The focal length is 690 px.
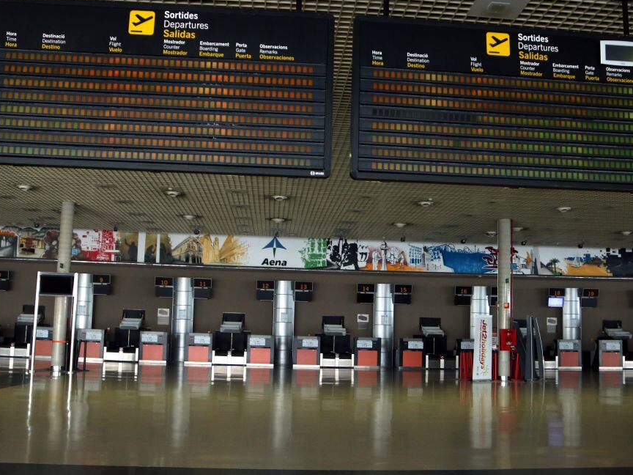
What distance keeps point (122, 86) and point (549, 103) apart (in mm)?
3028

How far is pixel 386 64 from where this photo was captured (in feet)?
15.7

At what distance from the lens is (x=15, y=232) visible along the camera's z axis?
21.0 m

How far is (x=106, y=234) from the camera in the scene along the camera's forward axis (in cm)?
2119

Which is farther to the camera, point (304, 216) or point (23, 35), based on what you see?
point (304, 216)

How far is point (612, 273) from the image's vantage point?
73.1ft

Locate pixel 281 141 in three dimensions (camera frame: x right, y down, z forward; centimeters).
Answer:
(-24, -67, 479)

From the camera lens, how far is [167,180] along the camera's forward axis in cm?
1286

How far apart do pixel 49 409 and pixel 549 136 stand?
737 cm

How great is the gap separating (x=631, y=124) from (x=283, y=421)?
555 cm

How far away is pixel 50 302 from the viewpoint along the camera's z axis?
22088 mm

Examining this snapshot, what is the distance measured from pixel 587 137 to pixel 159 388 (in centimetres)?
970

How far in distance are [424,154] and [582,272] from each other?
757 inches

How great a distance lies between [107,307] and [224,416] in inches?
544

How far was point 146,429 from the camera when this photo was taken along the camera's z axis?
7697 millimetres

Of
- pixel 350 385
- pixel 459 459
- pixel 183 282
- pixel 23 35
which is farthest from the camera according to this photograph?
pixel 183 282

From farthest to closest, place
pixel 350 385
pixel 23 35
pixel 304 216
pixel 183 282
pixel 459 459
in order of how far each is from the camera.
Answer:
pixel 183 282 → pixel 304 216 → pixel 350 385 → pixel 459 459 → pixel 23 35

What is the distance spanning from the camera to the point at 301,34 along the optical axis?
4765mm

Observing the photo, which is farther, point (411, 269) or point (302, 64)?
point (411, 269)

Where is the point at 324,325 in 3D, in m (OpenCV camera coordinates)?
(0.24, 2.78, 21.70)

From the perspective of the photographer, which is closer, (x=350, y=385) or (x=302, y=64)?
(x=302, y=64)

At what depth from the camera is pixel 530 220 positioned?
16996 millimetres

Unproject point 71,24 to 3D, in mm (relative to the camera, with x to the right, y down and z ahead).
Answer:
(-1669, -1451, 4690)
